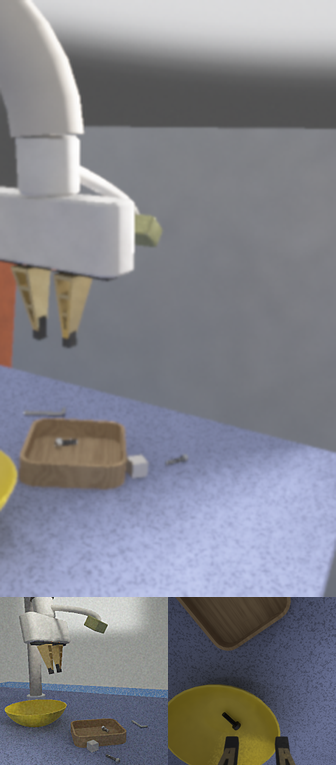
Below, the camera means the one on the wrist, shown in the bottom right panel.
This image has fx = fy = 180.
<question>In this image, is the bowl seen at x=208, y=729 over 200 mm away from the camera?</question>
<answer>Yes</answer>
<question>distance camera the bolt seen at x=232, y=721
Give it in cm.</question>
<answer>32.8 cm</answer>
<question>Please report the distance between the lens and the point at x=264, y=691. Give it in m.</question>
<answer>0.311 m</answer>
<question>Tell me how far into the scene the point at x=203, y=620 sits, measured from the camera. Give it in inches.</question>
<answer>9.8 in</answer>
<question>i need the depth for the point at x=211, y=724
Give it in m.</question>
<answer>0.346 m</answer>
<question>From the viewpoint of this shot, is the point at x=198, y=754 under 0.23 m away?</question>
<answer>No</answer>
